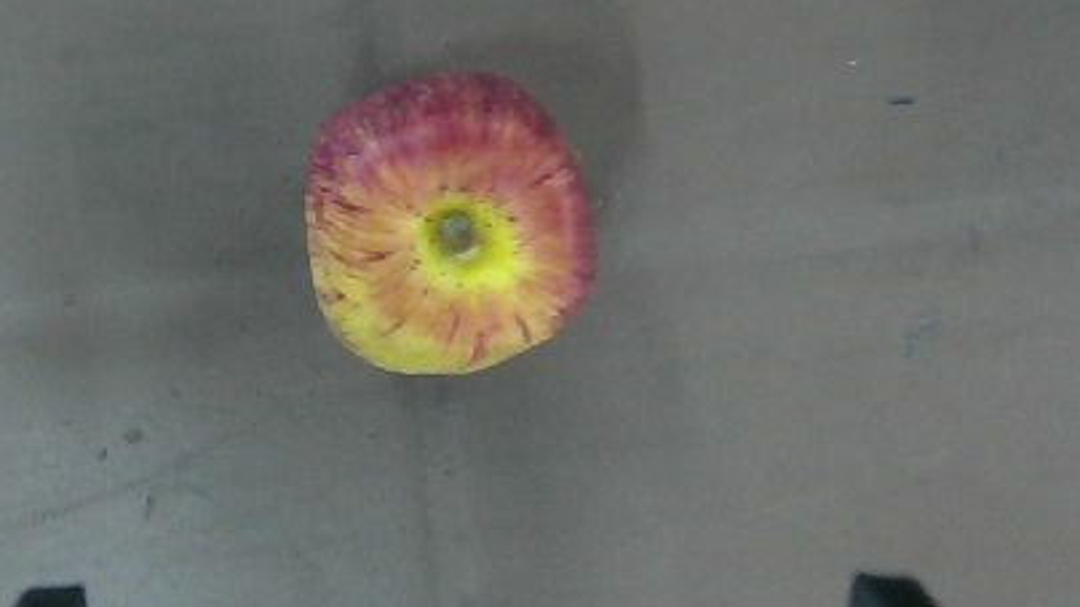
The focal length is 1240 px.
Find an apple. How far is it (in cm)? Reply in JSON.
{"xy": [450, 231], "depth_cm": 25.8}
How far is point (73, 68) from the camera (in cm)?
31.7
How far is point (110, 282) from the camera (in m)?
0.32
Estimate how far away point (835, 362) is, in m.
0.32
